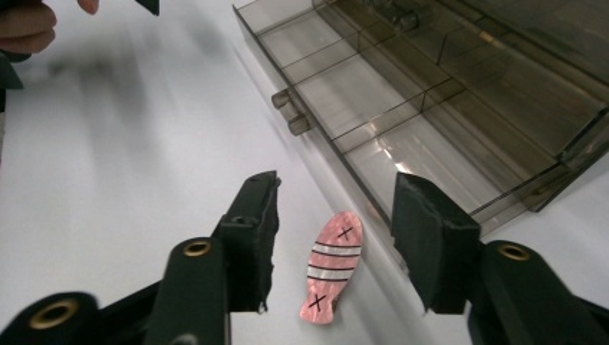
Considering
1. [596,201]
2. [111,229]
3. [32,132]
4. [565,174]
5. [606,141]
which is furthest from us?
[32,132]

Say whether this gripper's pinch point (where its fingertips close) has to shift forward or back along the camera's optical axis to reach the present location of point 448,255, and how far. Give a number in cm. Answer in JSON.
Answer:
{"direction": "back", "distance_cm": 4.7}

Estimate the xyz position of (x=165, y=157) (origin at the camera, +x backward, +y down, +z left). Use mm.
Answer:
(-207, -10, 92)

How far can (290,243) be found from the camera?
162mm

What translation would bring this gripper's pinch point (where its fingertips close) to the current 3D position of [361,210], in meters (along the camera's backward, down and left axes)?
(-0.053, 0.014, -0.021)

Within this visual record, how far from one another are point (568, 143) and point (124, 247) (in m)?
0.22

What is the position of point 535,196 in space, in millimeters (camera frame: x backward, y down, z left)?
(-144, 11, -107)

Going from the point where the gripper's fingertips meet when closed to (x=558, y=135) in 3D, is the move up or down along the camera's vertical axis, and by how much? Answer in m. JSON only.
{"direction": "up", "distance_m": 0.021}

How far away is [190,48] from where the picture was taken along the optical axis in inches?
10.70

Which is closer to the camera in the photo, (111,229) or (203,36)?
(111,229)

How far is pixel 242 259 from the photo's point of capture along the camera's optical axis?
0.07 m

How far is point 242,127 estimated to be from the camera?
212mm

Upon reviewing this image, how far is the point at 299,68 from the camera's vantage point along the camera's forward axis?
23.4 cm

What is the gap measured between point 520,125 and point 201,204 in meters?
0.17

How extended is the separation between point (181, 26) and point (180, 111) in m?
0.12

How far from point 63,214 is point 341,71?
0.676 feet

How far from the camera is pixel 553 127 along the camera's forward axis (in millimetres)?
122

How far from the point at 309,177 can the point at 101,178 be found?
140 millimetres

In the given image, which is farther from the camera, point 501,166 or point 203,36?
point 203,36

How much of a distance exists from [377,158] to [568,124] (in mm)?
87

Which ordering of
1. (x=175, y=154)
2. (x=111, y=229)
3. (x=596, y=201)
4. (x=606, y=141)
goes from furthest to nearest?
(x=175, y=154)
(x=111, y=229)
(x=596, y=201)
(x=606, y=141)

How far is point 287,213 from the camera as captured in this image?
6.76 inches

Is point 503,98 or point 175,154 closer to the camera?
point 503,98

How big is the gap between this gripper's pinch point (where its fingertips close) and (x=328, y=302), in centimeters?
5.7

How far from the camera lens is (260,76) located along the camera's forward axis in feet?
0.78

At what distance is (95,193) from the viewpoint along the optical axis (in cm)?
20.0

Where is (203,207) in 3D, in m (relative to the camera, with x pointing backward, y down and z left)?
(-0.182, 0.021, 0.059)
